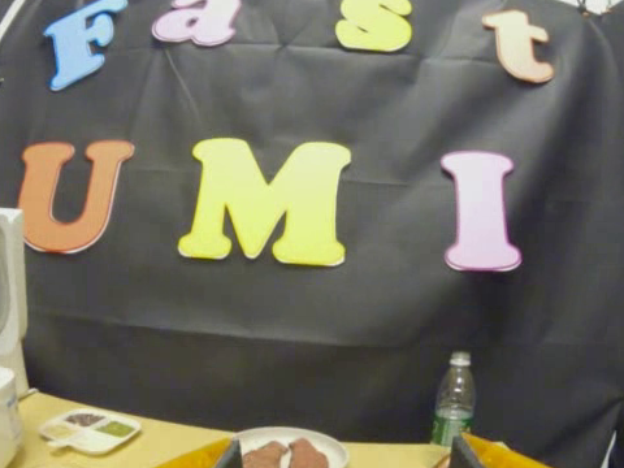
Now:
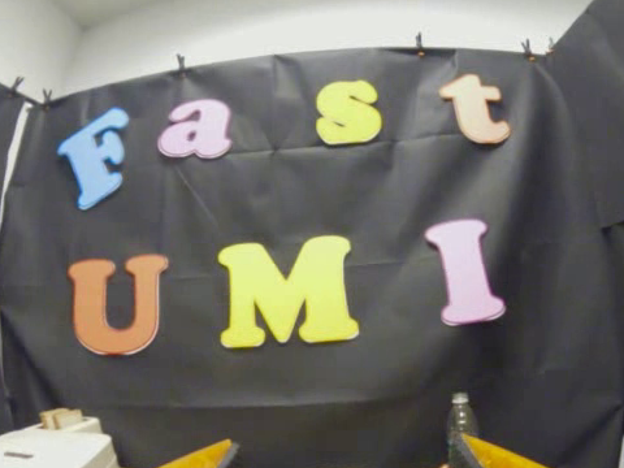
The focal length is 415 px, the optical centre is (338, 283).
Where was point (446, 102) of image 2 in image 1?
[487, 30]
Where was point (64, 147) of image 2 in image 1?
[51, 29]
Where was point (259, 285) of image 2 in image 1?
[234, 187]
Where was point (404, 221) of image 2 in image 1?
[419, 142]
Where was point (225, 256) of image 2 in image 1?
[201, 150]
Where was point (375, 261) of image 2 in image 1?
[377, 180]
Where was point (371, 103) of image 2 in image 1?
[402, 15]
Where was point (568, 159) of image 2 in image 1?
[611, 117]
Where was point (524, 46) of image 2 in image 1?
[580, 1]
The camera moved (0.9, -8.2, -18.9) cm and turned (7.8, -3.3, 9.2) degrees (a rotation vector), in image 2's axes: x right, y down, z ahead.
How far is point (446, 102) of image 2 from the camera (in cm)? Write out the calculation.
In image 1: (487, 30)
Lens distortion: too large to triangulate
Depth by eye ≈ 119.8 cm
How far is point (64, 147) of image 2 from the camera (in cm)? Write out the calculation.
In image 1: (51, 29)
Lens distortion: too large to triangulate
Depth by eye ≈ 111.2 cm
